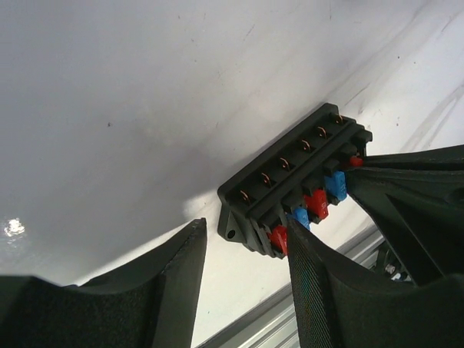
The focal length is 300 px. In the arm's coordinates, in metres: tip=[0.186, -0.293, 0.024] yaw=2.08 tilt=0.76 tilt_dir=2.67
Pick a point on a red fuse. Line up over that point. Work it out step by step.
Red fuse: at (316, 203)
Going straight down, the gripper lands at: (211, 205)
Error right in the image ~ 0.046 m
Error up in the image ~ 0.001 m
Image right, in the arm's axes = (cos(yaw), sin(yaw)) = (cos(2.08), sin(2.08)) = (-0.487, 0.873)
Image up, in the arm's axes = (-sin(yaw), cos(yaw)) = (-0.873, -0.487)
Move = error right * image right + error up * image up = 0.046 * (-0.487, 0.873) + 0.001 * (-0.873, -0.487) = (-0.023, 0.040) m
Goal = tip + move = (0.186, -0.293) + (-0.023, 0.040) = (0.163, -0.253) m
Length of the move = sqrt((-0.023)**2 + 0.040**2) = 0.046 m
Lined up to begin with (within 0.02 m)? 0.046 >= 0.02, so no
